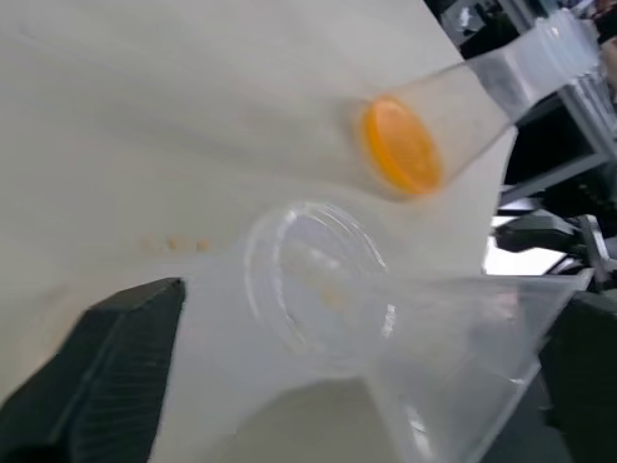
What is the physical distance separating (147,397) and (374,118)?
32.3 cm

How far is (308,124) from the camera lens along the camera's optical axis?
1.093ft

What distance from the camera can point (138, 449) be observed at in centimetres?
7.3

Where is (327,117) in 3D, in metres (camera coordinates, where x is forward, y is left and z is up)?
(0.349, -0.013, 0.080)

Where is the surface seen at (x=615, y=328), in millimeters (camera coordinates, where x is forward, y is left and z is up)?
(73, -47, -15)

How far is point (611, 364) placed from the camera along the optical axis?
72 mm

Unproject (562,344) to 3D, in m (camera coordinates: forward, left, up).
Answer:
(0.087, -0.046, -0.021)

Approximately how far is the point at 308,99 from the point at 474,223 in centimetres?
18.4

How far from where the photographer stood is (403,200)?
36.9 cm

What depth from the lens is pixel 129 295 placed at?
0.082m

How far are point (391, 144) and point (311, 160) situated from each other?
7.5 centimetres

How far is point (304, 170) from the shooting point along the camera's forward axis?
0.314 metres

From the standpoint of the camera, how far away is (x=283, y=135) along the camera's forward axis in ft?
1.030

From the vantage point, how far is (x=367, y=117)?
1.235 feet

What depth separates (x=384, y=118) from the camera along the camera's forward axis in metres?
0.371
